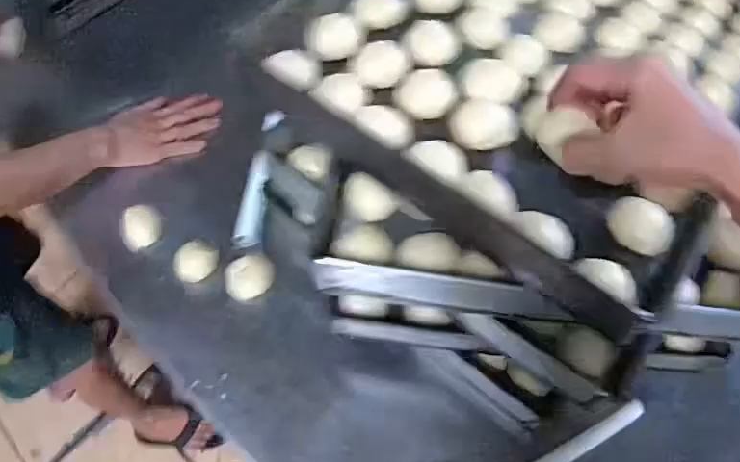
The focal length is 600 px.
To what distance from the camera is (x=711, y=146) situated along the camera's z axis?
287 mm

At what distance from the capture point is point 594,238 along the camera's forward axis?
1.421ft

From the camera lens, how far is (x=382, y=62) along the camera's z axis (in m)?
0.52

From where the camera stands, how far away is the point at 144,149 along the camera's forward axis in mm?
738

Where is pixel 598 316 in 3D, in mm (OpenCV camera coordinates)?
(161, 61, 396)

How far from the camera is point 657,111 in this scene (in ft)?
0.97

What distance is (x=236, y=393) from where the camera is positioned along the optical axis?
2.010 ft

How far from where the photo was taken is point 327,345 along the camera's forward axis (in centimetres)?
63.4

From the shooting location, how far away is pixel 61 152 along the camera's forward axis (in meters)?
0.74

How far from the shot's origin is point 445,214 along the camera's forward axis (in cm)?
44.2
